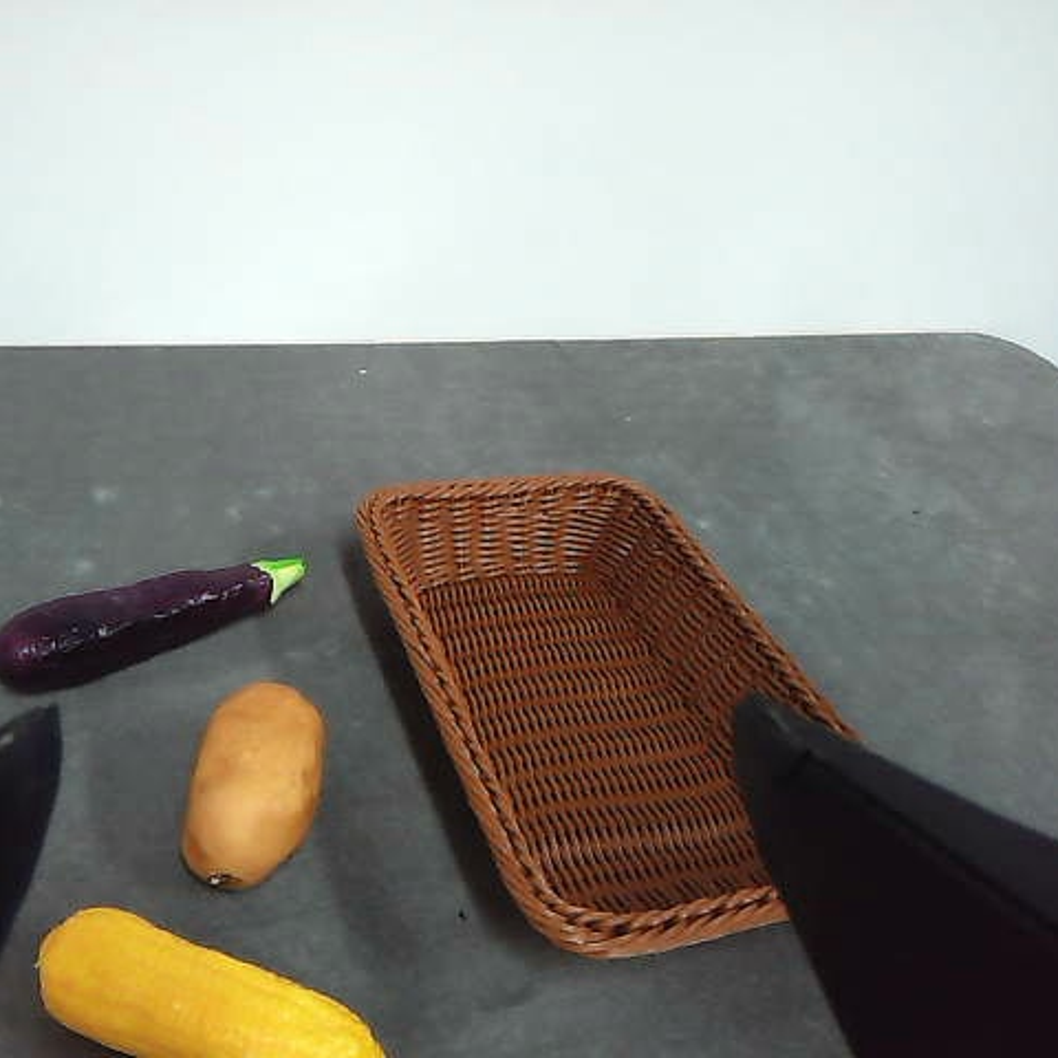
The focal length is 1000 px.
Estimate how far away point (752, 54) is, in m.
0.80
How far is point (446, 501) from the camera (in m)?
0.59
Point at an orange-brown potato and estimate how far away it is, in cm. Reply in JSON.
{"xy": [258, 783], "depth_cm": 41.3}
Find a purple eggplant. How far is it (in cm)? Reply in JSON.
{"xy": [131, 618], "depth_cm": 51.0}
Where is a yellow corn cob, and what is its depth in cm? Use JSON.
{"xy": [197, 999], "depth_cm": 35.2}
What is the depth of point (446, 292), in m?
0.86
